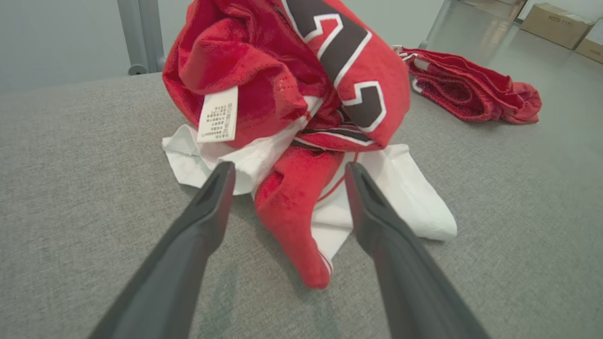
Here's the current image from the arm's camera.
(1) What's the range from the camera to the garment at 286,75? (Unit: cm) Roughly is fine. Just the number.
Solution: 13
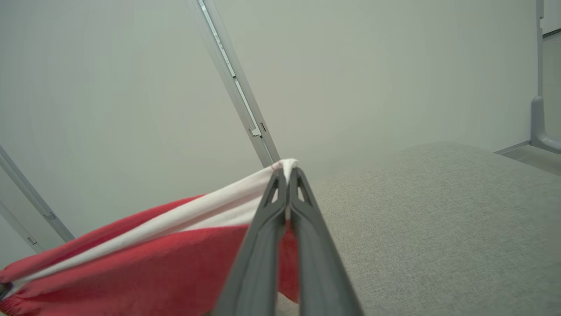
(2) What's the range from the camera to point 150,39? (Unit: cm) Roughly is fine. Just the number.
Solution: 63
